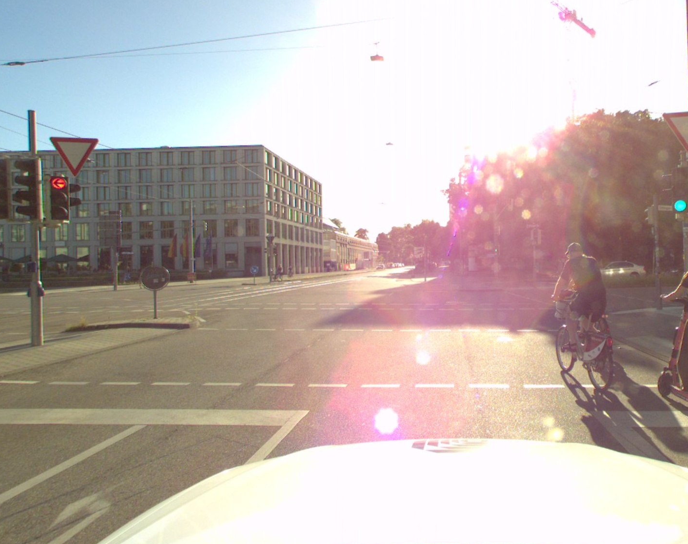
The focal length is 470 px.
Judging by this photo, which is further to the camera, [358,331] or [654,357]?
[358,331]

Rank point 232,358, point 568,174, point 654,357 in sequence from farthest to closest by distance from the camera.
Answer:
point 568,174 > point 232,358 > point 654,357

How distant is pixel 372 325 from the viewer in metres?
12.1

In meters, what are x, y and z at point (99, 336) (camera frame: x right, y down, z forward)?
(-4.95, 1.33, 11.33)

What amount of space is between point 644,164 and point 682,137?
124ft

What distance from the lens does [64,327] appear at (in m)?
14.6

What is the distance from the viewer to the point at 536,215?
3960cm

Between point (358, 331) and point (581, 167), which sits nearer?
point (358, 331)

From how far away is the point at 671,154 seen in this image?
126ft

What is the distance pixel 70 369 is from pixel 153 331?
12.5 ft

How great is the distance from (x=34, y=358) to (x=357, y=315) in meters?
7.82

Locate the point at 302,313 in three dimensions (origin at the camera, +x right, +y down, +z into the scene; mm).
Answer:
(-1128, 1289, 15411)

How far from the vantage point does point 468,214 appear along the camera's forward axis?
154 ft

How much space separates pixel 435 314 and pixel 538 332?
450cm

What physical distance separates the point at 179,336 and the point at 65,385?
160 inches

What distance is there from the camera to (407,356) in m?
7.89

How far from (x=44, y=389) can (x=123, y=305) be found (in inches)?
641

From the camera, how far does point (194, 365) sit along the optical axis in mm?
7911

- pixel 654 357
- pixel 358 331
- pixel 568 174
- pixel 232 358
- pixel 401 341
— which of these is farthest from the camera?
pixel 568 174

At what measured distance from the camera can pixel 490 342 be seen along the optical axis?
29.6ft

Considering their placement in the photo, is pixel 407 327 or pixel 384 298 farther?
pixel 384 298

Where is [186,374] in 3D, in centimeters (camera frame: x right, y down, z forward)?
(-210, 142, 728)

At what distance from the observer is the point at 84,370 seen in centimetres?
799
